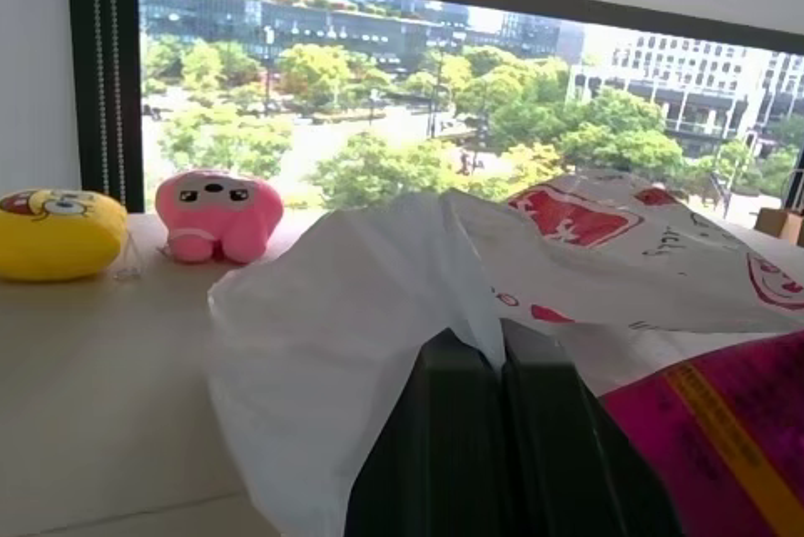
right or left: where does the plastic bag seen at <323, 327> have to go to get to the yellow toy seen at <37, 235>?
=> left
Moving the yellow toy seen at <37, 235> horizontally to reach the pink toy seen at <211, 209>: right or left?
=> right
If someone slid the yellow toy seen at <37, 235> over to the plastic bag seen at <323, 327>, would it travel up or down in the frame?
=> down
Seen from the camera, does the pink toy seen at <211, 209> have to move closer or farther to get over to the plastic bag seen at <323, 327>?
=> closer
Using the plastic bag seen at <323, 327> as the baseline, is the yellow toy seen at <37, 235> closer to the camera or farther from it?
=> farther
